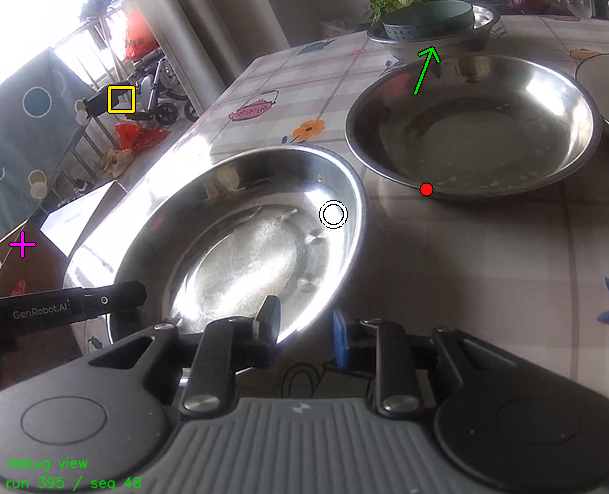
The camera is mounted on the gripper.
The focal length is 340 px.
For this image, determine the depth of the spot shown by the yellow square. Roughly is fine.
181 cm
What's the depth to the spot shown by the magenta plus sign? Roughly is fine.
45 cm
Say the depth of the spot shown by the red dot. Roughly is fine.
17 cm
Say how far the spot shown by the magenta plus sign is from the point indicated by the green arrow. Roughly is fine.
69 cm
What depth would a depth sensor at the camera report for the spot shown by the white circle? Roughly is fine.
20 cm
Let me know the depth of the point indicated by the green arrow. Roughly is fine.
29 cm
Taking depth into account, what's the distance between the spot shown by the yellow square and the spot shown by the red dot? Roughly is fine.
227 cm
